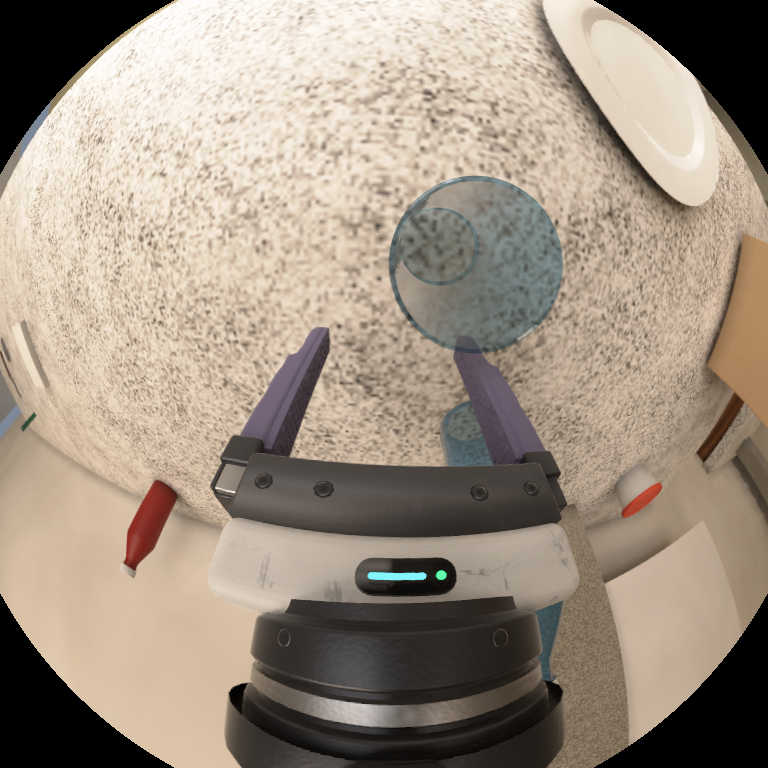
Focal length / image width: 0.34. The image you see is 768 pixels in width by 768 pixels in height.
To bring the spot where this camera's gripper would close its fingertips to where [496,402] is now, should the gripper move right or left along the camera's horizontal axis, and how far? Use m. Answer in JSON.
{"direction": "right", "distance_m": 0.042}

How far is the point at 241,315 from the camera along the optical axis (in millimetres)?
198

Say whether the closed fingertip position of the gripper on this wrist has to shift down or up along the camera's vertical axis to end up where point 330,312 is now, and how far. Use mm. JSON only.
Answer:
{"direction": "up", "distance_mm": 29}

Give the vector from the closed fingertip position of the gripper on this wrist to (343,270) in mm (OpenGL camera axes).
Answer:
(-35, 56, -13)

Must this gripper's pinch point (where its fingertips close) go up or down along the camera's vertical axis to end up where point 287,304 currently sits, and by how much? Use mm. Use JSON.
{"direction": "up", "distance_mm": 37}

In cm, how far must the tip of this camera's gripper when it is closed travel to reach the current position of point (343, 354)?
6.7

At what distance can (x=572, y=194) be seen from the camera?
0.130 metres

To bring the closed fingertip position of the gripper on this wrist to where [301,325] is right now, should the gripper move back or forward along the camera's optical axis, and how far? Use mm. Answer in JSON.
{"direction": "forward", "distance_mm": 38}

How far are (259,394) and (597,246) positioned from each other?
347 millimetres

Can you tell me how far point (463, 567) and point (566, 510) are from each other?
1.702 ft

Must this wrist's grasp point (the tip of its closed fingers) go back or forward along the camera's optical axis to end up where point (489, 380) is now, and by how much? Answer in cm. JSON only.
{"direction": "back", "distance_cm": 4.9}

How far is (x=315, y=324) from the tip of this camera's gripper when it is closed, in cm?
7.5

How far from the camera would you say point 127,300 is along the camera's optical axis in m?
0.180

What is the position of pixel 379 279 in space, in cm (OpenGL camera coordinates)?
(-0.3, 7.7, -18.3)

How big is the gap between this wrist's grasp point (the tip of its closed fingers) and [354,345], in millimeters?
57

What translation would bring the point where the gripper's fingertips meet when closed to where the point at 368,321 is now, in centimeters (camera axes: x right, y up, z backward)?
(-1.8, 2.2, -3.6)

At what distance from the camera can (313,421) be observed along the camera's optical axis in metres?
0.264

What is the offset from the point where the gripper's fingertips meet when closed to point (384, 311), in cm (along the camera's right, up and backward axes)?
(-0.5, 2.9, -3.1)

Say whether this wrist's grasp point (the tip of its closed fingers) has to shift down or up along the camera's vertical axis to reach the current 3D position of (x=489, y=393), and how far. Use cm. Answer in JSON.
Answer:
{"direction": "down", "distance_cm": 3.1}

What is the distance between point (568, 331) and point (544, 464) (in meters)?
0.186
